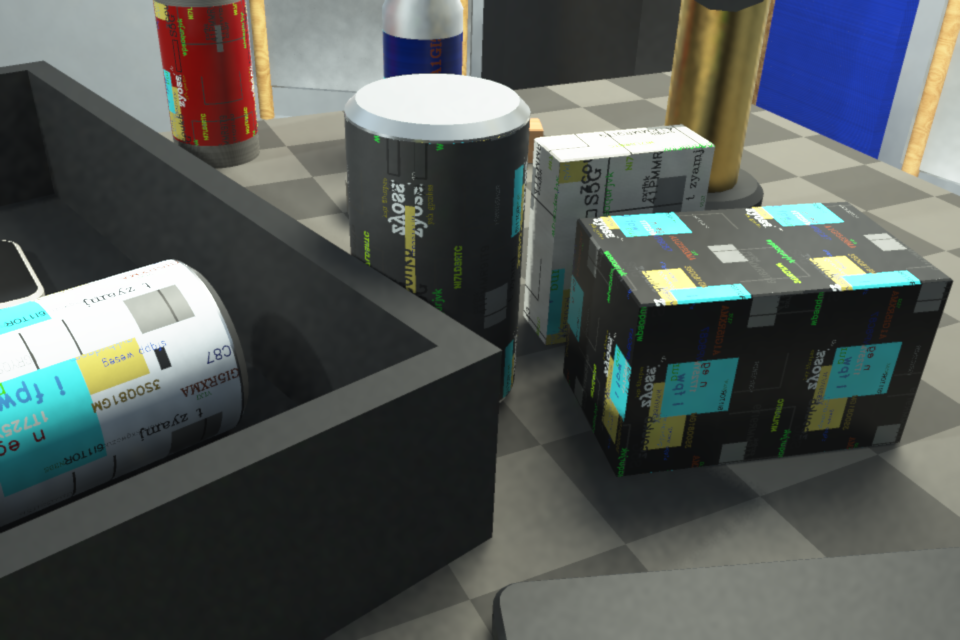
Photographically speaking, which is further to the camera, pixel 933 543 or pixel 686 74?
pixel 686 74

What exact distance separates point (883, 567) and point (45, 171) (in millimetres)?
472

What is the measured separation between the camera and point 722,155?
0.475 meters

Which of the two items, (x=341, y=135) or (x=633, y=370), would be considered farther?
(x=341, y=135)

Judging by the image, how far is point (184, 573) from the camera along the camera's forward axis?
0.743ft

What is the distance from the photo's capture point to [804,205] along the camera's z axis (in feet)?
1.237

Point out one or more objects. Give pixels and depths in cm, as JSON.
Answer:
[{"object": "can", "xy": [443, 196], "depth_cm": 31.2}]

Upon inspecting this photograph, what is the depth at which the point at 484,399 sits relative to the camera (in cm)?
27.8

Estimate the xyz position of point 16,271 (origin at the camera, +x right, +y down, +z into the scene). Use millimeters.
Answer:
(-219, -23, 438)

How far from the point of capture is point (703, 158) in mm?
394

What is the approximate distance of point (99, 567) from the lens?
20.9cm

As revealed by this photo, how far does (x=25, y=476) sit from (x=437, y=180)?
0.158 meters

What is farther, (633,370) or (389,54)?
(389,54)

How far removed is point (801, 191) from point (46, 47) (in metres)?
2.854

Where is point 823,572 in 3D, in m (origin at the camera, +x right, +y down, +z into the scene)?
(0.106, 0.078, 0.287)

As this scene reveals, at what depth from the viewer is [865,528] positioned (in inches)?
12.66

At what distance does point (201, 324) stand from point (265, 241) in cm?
4.6

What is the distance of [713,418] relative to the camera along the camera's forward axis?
1.099ft
